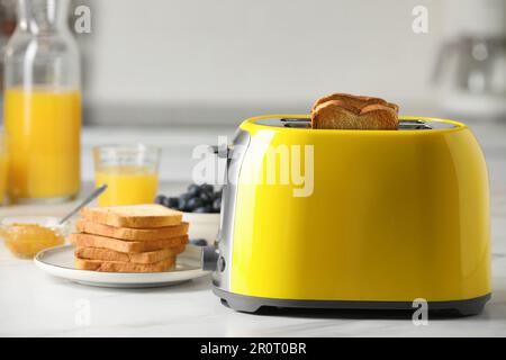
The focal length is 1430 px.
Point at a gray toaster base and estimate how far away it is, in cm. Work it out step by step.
Pixel: (348, 305)
Edges: (213, 291), (482, 307)
Span in the image = sqrt((482 - 213)^2 + (307 - 291)^2) = 269 px
True span: about 27.6 cm
Distance from the camera = focal length * true span / span in the image = 1430 * 27.6 / 269 = 146.7 cm
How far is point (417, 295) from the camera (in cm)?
144.2
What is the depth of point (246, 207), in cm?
145.9
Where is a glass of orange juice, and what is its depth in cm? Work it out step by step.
Pixel: (127, 173)
Edges: (95, 172), (157, 174)
Span in the image = sqrt((157 - 95)^2 + (174 - 172)^2) = 62 px
True span: about 9.3 cm
Distance from the camera = focal length * true span / span in the image = 1430 * 9.3 / 62 = 214.5 cm
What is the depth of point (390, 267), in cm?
143.5
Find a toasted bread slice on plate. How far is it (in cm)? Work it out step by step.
Pixel: (125, 243)
Edges: (71, 241), (186, 243)
Span in the image = sqrt((186 - 71)^2 + (243 - 241)^2) = 115 px
True span: about 12.7 cm
Distance from the camera = focal length * true span / span in the image = 1430 * 12.7 / 115 = 157.9 cm
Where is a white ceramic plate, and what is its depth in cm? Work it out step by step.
Pixel: (117, 279)
Edges: (36, 263), (207, 272)
Span in the image = sqrt((207 - 36)^2 + (272 - 263)^2) = 171 px
True span: about 18.7 cm
Distance from the camera = focal length * true span / span in the image = 1430 * 18.7 / 171 = 156.4 cm
